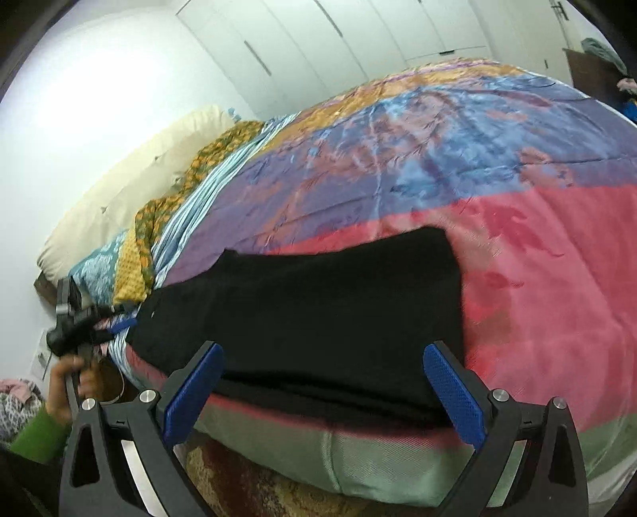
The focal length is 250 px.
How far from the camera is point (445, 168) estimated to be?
0.972ft

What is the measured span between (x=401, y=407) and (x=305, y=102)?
100.68 inches

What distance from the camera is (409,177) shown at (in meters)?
0.33

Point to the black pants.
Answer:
(311, 313)

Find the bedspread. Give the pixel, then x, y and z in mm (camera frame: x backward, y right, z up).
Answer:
[438, 139], at (-348, 203, 235)

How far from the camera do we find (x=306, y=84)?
1816 mm

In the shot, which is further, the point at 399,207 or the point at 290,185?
the point at 290,185

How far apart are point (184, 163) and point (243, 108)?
4.234ft

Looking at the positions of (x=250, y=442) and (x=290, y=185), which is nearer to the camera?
(x=250, y=442)

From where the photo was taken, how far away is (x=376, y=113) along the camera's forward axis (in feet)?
1.98

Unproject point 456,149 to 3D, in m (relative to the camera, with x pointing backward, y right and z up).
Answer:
(-0.306, 0.210, 0.194)

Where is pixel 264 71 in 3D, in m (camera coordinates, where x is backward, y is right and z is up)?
(-1.729, -0.562, 1.968)

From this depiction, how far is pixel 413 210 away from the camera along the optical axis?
277 millimetres

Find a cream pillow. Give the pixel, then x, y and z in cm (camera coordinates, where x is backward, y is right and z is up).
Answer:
(131, 175), at (-91.7, -99.7, 51.5)

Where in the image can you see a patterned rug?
(247, 489)

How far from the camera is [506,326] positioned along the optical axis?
12.7 cm

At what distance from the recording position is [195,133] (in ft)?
4.18

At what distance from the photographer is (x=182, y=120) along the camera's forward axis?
121.3 centimetres

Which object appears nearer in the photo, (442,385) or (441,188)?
(442,385)

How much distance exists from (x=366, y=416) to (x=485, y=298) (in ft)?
0.40

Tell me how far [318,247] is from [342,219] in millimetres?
56
